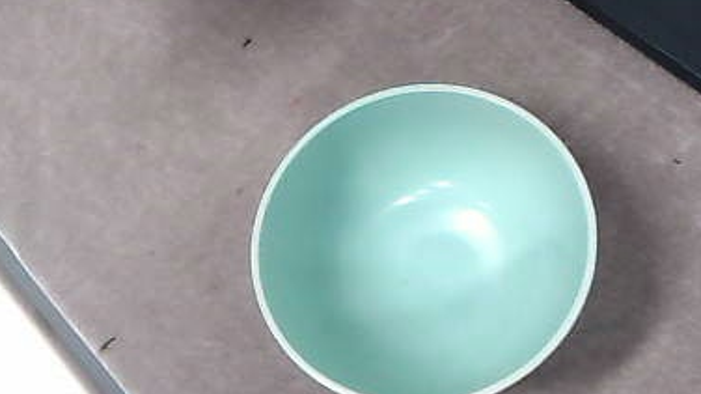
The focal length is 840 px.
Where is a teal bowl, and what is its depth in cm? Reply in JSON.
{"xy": [422, 239], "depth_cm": 34.8}
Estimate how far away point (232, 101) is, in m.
0.399
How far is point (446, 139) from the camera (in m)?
0.329
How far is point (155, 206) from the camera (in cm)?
39.4
